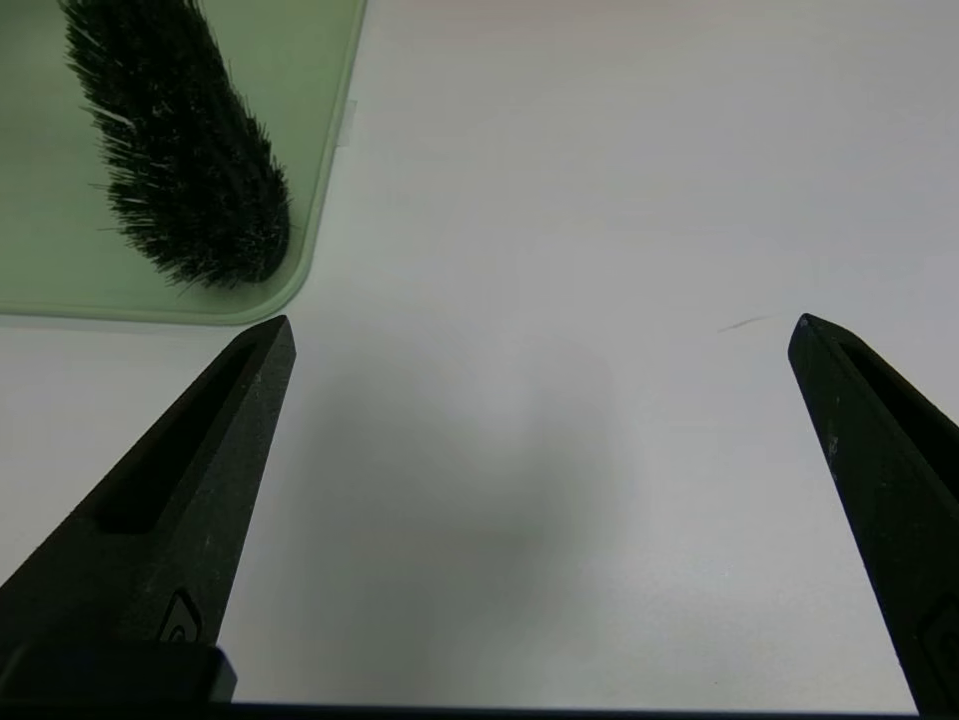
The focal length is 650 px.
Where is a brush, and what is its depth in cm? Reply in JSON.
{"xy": [196, 191], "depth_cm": 24.7}
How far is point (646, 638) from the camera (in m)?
0.245
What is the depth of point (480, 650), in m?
0.246
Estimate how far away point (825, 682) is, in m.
0.236
